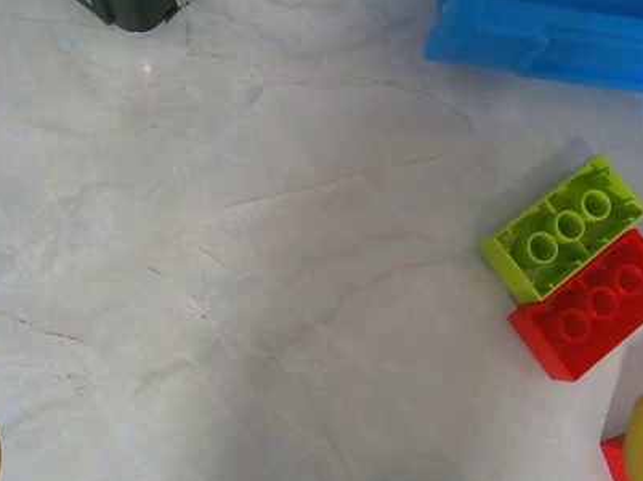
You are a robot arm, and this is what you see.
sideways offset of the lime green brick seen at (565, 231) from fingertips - right by 11.0 centimeters
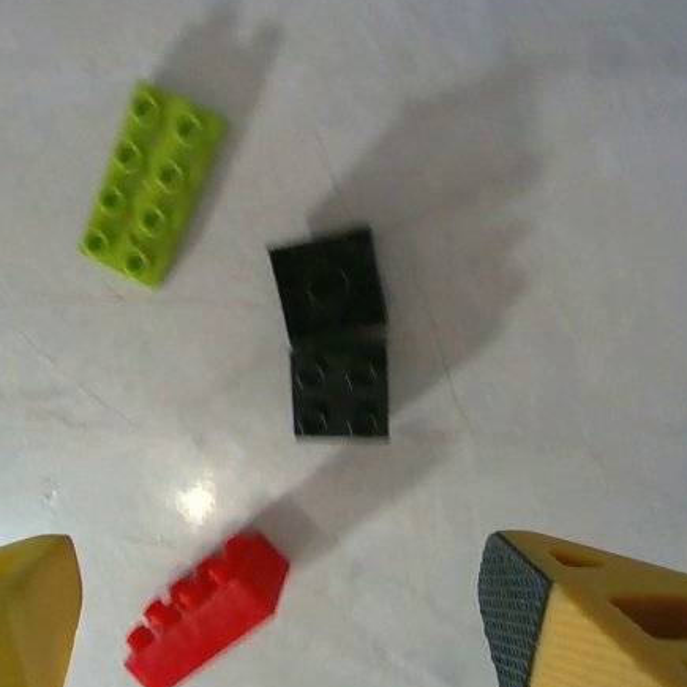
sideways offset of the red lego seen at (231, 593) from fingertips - left by 1.5 centimeters
